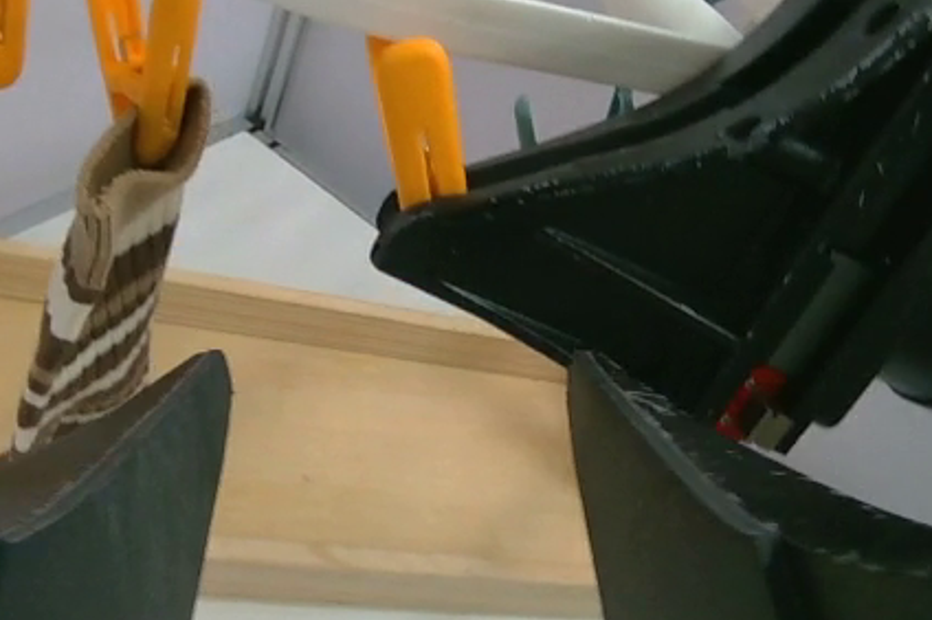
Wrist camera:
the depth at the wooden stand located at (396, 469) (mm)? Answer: Roughly 664 millimeters
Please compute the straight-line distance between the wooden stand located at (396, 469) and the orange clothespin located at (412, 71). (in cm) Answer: Roughly 51.8 centimeters
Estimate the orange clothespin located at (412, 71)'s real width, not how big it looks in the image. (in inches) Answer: Roughly 0.6 inches
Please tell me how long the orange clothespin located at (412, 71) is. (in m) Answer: Roughly 0.034 meters
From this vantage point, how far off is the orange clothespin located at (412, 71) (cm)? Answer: Roughly 18.3 centimeters
